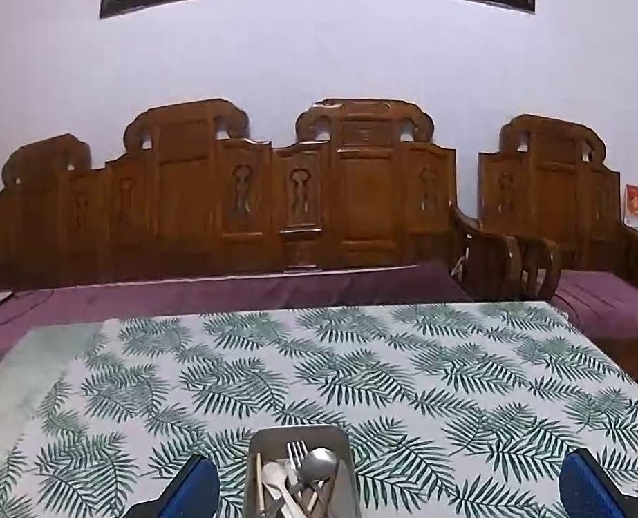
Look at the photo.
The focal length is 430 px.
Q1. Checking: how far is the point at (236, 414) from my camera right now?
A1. 2.0 ft

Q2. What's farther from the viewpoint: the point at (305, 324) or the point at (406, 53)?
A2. The point at (406, 53)

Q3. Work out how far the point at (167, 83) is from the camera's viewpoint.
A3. 5.1 ft

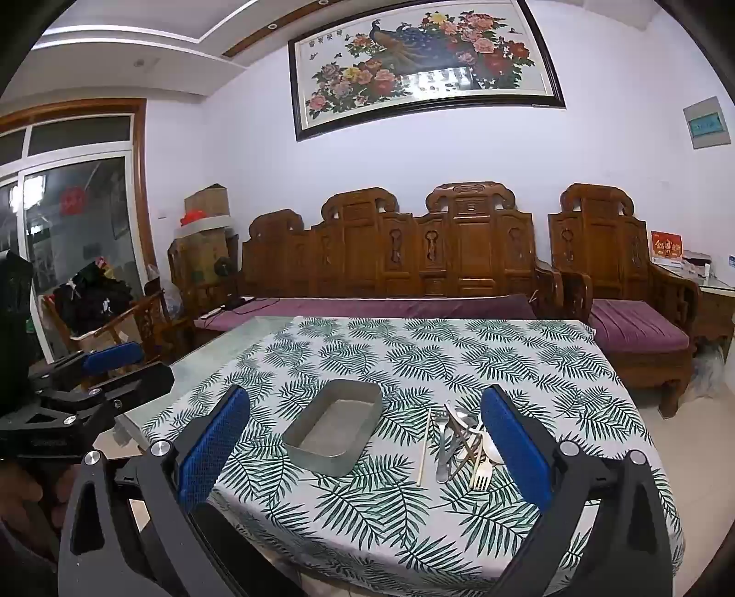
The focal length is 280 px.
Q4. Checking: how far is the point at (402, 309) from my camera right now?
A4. 4.8 ft

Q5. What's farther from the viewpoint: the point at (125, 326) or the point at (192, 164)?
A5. The point at (192, 164)

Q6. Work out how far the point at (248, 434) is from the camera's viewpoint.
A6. 1.7 ft

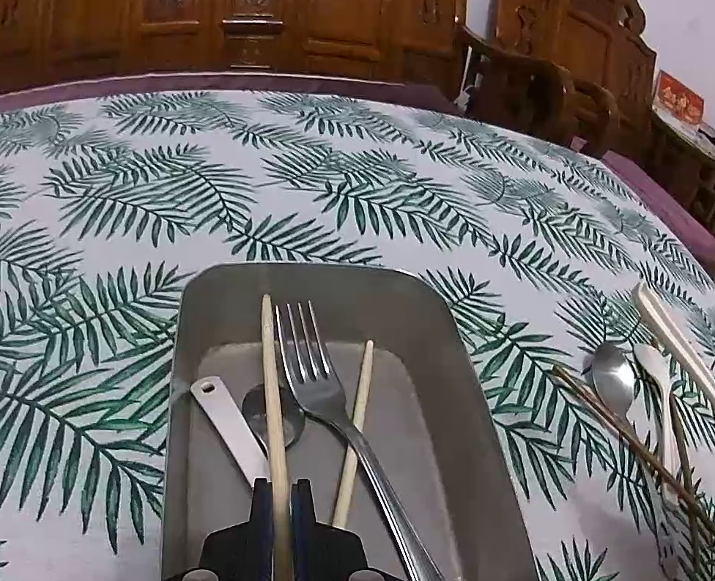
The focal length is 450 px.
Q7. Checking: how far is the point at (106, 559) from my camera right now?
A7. 0.4 ft

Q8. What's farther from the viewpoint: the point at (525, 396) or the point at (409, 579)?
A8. The point at (525, 396)

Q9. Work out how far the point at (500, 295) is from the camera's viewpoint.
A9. 1.1 ft

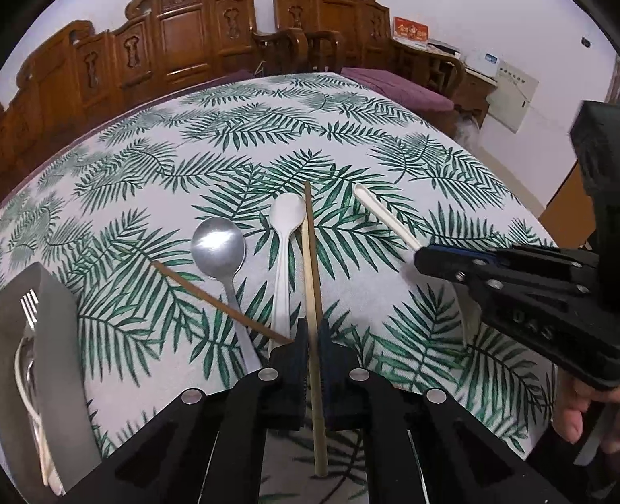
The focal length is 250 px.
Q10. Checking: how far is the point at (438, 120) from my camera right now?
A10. 2.9 ft

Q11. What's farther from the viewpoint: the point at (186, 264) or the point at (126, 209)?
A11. The point at (126, 209)

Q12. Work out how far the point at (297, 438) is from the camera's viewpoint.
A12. 0.4 ft

